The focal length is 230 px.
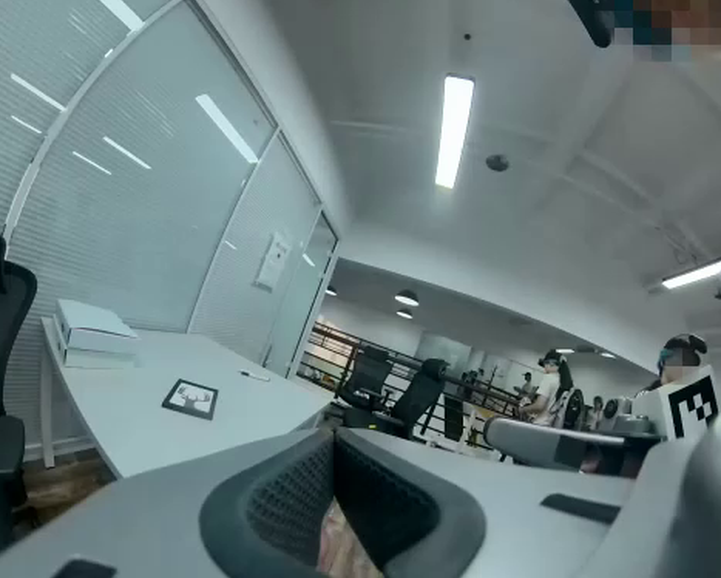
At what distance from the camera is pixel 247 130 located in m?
1.33

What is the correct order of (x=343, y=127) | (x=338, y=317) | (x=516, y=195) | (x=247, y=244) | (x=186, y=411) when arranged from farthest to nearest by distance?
1. (x=338, y=317)
2. (x=516, y=195)
3. (x=343, y=127)
4. (x=247, y=244)
5. (x=186, y=411)

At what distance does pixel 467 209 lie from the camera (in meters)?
3.74

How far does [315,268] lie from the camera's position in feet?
10.77

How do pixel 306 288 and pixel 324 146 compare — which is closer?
pixel 324 146

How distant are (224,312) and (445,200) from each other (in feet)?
11.85

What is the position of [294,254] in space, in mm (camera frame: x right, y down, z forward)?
(-714, -388, 2475)

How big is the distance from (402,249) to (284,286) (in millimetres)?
2014

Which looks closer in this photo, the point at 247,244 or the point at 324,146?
the point at 247,244

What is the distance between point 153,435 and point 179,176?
4.074 feet

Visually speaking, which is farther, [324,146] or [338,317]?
[338,317]

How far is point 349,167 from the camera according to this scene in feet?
10.18

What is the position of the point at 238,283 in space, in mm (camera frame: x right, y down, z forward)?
(-973, -60, 1727)

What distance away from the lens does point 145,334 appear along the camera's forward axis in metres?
0.93

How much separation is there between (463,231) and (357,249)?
1.76 metres

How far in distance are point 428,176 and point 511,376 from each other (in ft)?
13.15

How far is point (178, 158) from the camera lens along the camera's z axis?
0.95 m

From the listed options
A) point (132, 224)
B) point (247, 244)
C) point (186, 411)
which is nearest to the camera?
point (186, 411)

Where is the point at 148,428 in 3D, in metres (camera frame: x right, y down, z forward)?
(-0.517, 0.334, 0.375)

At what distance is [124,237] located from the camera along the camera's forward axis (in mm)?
788

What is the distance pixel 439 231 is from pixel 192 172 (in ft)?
11.31

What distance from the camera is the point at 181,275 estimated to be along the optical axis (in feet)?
3.86

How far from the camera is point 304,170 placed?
2.12 meters
